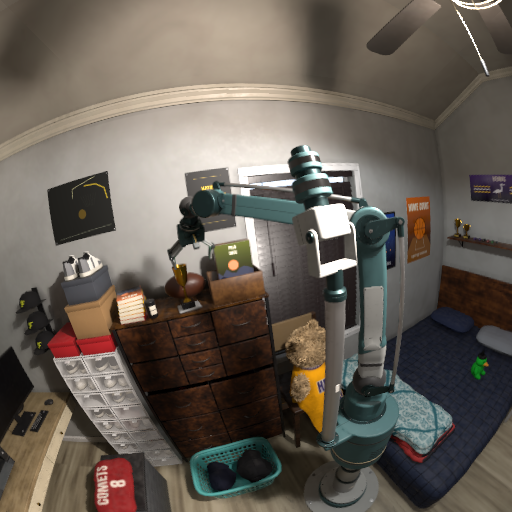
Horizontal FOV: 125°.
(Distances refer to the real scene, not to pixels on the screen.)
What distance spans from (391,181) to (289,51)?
1.478 metres

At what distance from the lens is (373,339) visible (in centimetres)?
67.1

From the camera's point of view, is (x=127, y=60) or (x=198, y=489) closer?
(x=127, y=60)

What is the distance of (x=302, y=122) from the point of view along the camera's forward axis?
1554mm

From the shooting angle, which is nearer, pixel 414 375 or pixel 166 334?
pixel 166 334

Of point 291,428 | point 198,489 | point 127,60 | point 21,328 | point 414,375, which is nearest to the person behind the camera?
point 127,60

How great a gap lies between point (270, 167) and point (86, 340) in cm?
162.2

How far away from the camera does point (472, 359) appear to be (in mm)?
1434

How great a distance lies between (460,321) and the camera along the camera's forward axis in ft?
6.203

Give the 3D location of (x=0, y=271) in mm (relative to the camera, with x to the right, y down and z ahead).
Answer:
(-2009, 122, 1039)

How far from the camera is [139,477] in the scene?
0.892 metres

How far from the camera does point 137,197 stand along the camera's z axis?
1.332 m

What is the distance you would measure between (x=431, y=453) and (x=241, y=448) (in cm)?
154.2

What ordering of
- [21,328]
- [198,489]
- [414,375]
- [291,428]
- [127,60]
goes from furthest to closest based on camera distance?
[291,428], [414,375], [21,328], [198,489], [127,60]

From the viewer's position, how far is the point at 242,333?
1.327 meters

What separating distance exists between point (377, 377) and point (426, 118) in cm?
282.0

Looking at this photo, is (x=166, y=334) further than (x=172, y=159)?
No

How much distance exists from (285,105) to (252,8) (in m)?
0.801

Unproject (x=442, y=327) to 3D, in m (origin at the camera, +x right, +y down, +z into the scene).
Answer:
(2.227, 0.854, 2.079)

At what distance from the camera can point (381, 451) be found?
27.17 inches

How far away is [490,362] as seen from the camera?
127.1 centimetres

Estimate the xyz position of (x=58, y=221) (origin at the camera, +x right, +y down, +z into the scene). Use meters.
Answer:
(-1.339, -0.234, 1.177)

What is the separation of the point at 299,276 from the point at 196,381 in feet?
3.556
